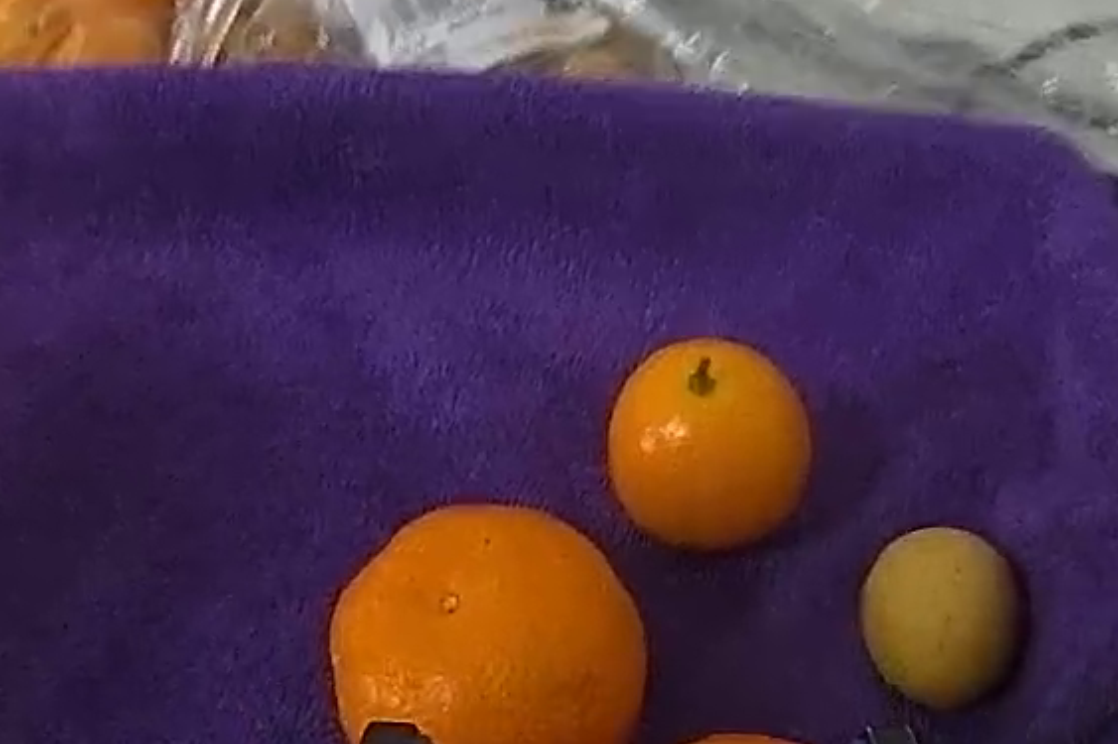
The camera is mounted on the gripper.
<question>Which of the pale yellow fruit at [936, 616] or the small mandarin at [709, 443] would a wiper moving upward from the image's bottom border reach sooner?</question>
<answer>The pale yellow fruit</answer>
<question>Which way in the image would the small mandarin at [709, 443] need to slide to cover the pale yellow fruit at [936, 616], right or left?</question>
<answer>Right</answer>
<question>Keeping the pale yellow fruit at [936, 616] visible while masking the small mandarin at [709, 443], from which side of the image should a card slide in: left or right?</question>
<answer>Left</answer>
